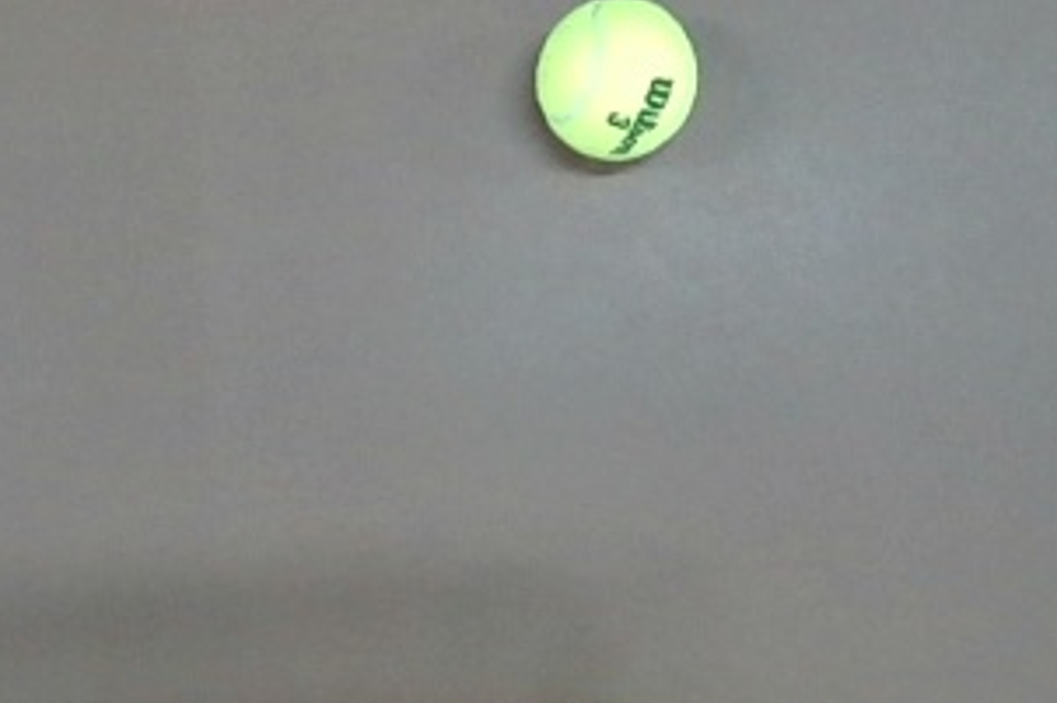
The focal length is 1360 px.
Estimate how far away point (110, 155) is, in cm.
61.1
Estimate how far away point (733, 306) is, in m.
0.601
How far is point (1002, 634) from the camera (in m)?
0.600
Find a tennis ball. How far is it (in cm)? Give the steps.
Location: (614, 78)
Endpoints: (537, 78), (694, 78)
Apparent span = 694 - 537 = 157 px
Real span ~ 6.6 cm
Distance = focal length * real span / apparent span = 1360 * 6.6 / 157 = 57.2 cm
